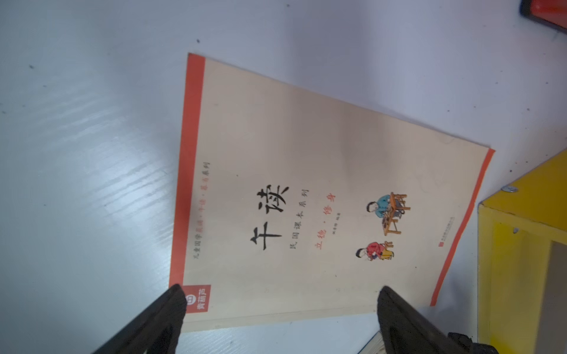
In this photo, of the spot at x=170, y=264 and the spot at x=495, y=101, the more distant one is the spot at x=495, y=101.
Taking depth into account, the spot at x=248, y=176 and the spot at x=407, y=159 are 129mm apart.
Along the camera's viewing axis, the spot at x=185, y=152 is 111mm out.
Looking through the camera, the spot at x=248, y=176 is about 126mm away.
